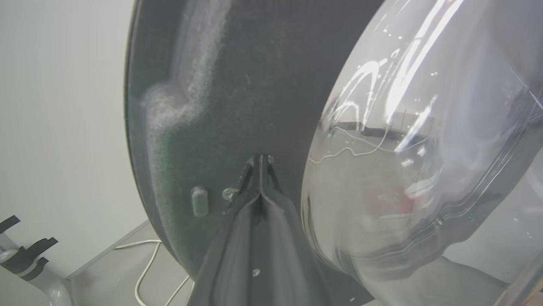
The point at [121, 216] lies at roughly twenty-nine inches from the camera.
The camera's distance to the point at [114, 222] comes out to twenty-nine inches.
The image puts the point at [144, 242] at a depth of thirty-one inches.
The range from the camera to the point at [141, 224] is thirty-two inches.
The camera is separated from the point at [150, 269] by twenty-seven inches.
